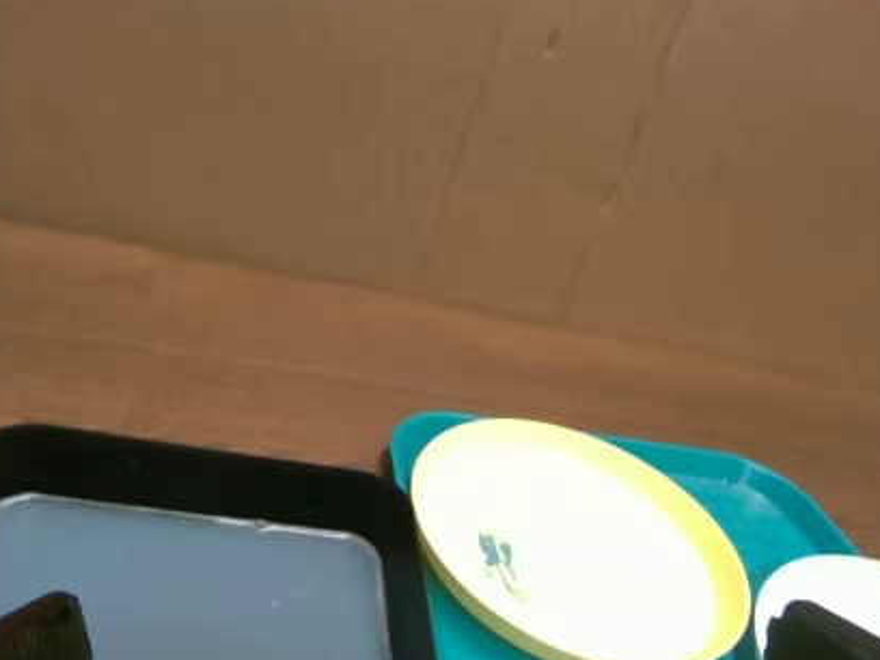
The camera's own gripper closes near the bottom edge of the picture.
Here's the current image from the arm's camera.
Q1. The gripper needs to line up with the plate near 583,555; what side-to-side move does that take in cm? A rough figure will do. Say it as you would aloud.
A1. Eight centimetres right.

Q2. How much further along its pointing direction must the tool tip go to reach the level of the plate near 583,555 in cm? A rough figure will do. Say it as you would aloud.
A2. Twenty-three centimetres.

